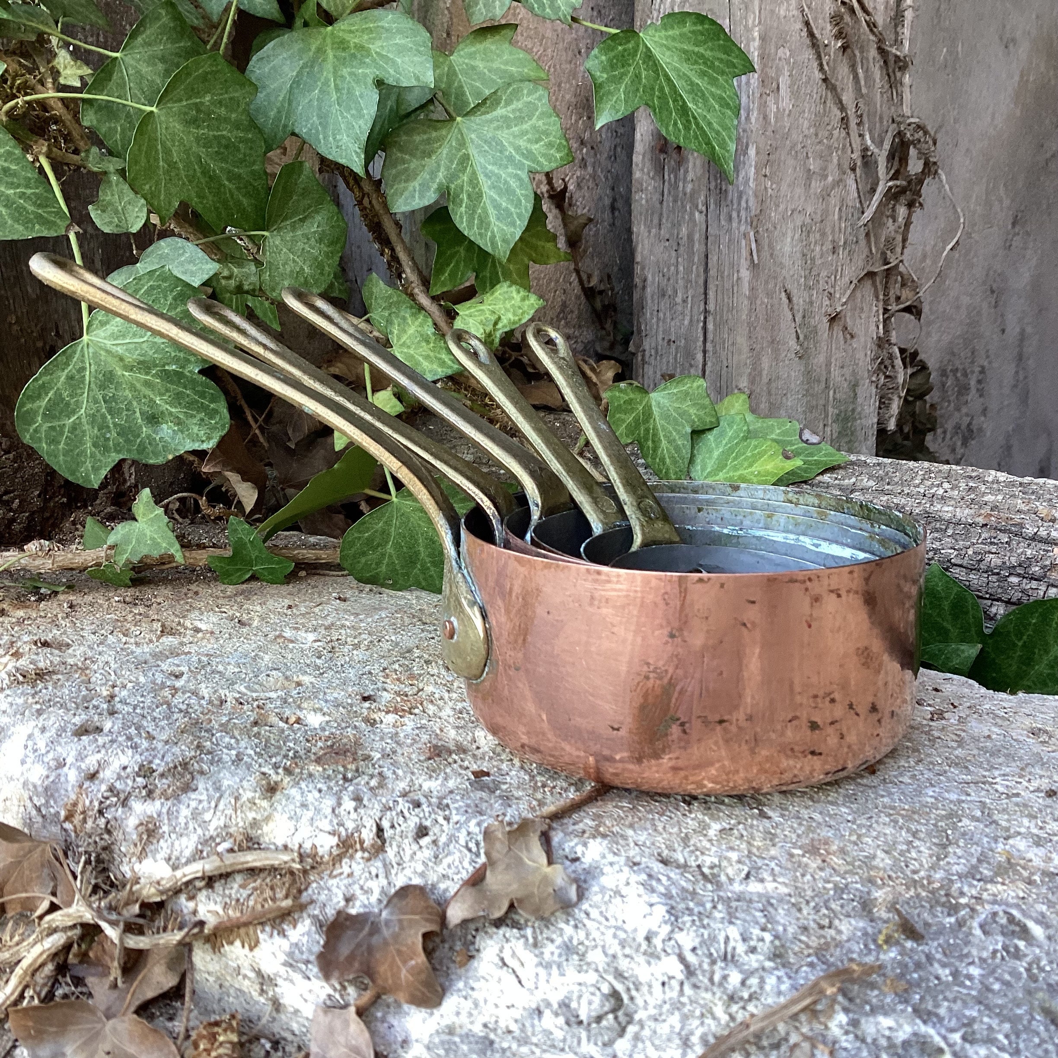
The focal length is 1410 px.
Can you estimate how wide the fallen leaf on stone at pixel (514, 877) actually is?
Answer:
Approximately 30 millimeters.
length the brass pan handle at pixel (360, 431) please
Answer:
Approximately 180 millimeters.
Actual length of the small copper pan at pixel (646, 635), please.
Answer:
Approximately 264 millimeters.
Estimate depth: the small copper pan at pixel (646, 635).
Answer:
Approximately 369 millimeters.
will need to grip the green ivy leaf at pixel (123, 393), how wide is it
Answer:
Approximately 74 millimeters.
